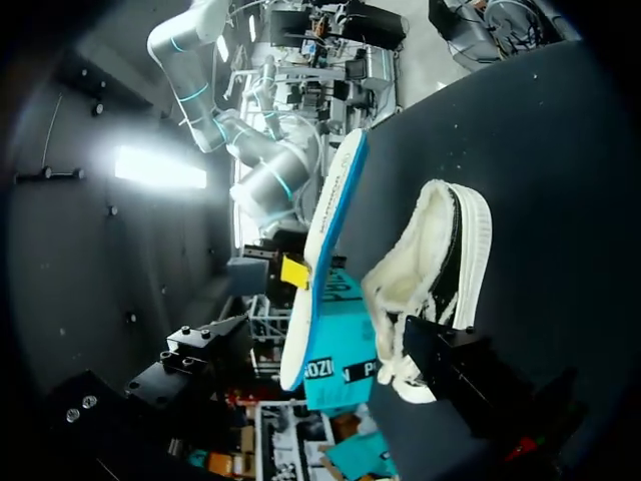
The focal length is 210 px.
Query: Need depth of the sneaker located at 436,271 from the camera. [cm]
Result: Looking through the camera, the sneaker located at 436,271 is about 14.9 cm away.
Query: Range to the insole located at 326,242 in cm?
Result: The range from the camera to the insole located at 326,242 is 14.6 cm.
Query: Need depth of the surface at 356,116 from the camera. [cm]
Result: Looking through the camera, the surface at 356,116 is about 246.5 cm away.
